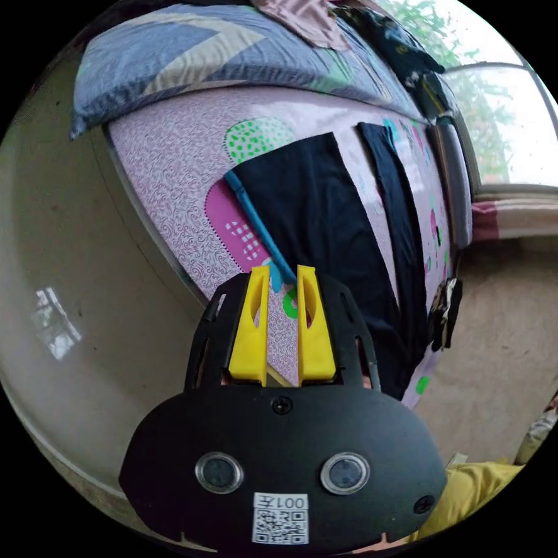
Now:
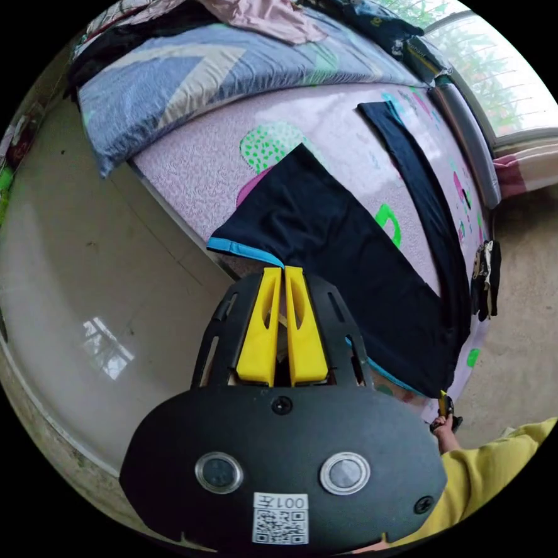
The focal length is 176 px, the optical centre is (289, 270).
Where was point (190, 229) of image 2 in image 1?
[147, 218]
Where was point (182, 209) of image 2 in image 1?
[143, 192]
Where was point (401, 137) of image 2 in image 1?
[391, 164]
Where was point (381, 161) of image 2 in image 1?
[367, 184]
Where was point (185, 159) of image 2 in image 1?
[161, 136]
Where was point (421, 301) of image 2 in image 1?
[380, 327]
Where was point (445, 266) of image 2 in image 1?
[408, 296]
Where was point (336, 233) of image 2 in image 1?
[307, 250]
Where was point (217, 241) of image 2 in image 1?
moved
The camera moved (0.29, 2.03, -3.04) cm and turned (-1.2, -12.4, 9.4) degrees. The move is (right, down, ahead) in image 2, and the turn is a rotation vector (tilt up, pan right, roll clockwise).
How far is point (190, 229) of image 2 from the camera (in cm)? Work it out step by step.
In image 1: (147, 218)
Lens distortion: too large to triangulate
Depth ≈ 26.6 cm
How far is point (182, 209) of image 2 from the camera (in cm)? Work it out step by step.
In image 1: (143, 192)
Lens distortion: too large to triangulate
Depth ≈ 25.5 cm
